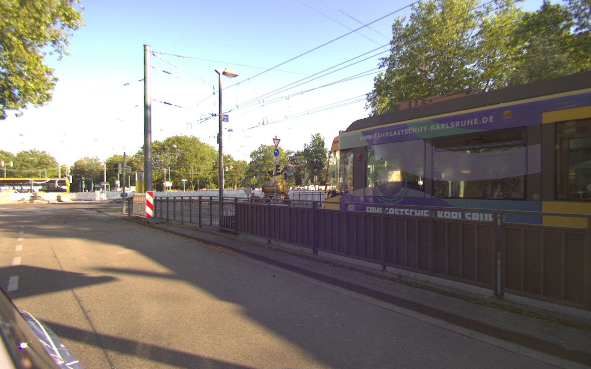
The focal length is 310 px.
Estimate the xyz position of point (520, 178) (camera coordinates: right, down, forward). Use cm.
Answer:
(398, -9, 532)

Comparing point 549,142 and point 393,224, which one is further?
point 549,142

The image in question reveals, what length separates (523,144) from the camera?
208 inches

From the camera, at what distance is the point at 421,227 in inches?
157

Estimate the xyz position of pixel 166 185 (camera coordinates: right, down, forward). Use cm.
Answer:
(-2838, 56, 7040)

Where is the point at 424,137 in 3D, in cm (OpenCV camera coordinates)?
(288, -97, 665)

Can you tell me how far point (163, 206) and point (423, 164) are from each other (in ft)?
30.8

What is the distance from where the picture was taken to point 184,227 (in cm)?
978

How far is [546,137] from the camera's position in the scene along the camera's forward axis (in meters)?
5.10

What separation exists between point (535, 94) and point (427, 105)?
1946mm

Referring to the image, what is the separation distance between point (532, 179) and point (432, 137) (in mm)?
1940

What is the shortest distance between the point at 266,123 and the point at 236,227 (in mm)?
12232

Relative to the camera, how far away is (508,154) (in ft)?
17.9

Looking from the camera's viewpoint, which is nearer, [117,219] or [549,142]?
[549,142]

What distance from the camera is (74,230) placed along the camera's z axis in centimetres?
1089

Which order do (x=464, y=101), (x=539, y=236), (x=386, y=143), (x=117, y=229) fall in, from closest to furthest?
(x=539, y=236)
(x=464, y=101)
(x=386, y=143)
(x=117, y=229)

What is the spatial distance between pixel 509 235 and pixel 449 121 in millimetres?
3599

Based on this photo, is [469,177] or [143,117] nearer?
[469,177]

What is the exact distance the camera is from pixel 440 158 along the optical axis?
20.9ft

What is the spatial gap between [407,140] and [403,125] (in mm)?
343

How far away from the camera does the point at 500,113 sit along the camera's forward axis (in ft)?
18.3

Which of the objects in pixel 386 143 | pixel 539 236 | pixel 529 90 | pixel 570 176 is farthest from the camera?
pixel 386 143

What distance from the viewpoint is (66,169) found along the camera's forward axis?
6076 centimetres
